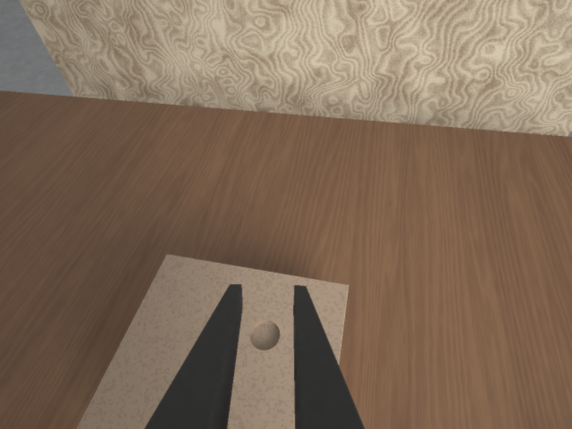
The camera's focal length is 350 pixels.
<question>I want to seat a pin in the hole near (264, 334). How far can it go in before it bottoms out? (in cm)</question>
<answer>0.4 centimeters</answer>
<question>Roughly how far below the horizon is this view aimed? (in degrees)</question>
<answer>50°</answer>
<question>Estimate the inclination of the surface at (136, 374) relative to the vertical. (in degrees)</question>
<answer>90°</answer>
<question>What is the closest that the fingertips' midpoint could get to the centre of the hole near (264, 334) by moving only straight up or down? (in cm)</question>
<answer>1.5 centimeters</answer>
